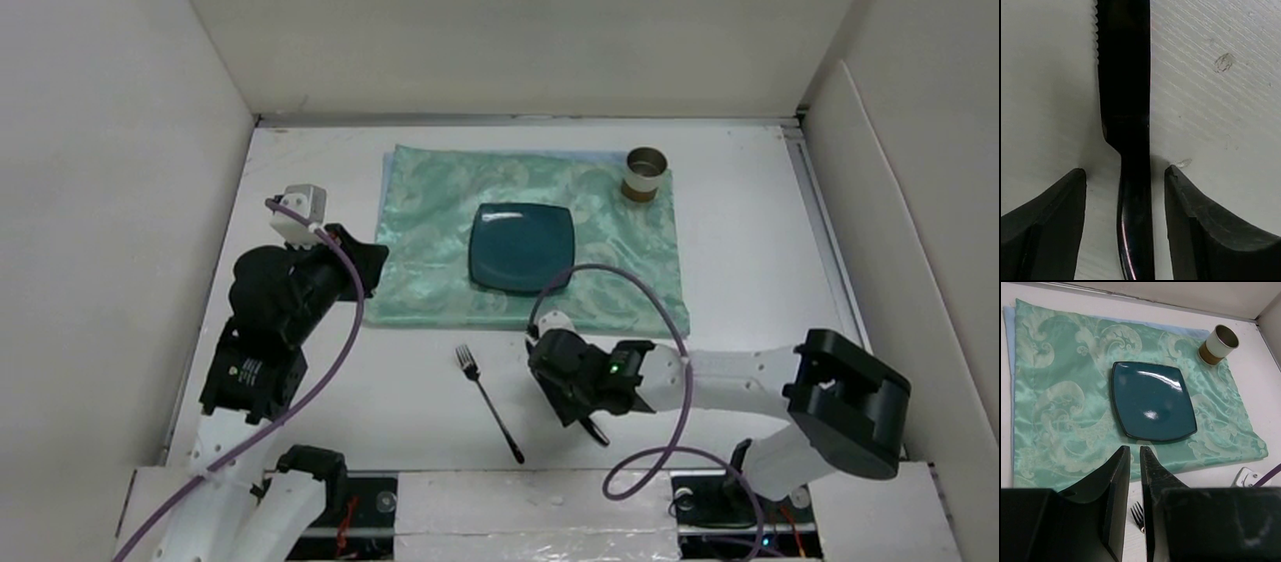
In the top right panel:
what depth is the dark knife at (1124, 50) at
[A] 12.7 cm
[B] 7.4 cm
A
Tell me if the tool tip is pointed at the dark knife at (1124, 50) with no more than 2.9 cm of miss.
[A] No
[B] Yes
A
